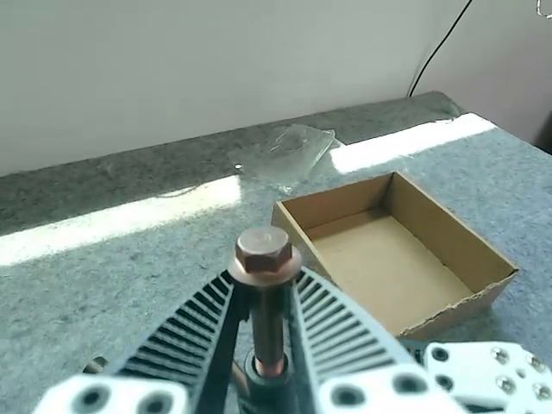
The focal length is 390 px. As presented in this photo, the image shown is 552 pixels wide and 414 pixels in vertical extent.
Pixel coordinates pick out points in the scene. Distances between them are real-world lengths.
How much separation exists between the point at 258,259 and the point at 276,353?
3.8 centimetres

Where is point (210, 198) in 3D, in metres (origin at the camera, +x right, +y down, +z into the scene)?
(-0.073, -0.009, 0.428)

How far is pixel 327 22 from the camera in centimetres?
52.7

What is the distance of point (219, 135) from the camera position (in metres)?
0.534

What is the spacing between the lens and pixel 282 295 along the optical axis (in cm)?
11.1

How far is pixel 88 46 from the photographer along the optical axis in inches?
15.54

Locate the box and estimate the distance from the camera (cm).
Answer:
(392, 260), 38.0 cm

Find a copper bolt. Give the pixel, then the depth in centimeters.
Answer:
(265, 252), 11.1 centimeters

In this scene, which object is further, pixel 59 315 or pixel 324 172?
pixel 324 172

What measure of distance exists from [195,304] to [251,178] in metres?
0.363

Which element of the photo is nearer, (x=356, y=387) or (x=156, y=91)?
(x=356, y=387)

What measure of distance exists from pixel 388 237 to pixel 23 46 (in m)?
0.402

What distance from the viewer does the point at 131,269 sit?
1.123 ft

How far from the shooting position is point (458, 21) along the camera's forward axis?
2.168ft

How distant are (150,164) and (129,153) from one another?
0.120ft

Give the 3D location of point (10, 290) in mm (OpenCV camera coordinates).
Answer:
(-215, 67, 315)

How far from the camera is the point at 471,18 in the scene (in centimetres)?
67.3

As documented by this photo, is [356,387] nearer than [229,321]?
Yes

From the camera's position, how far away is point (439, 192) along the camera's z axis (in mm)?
483
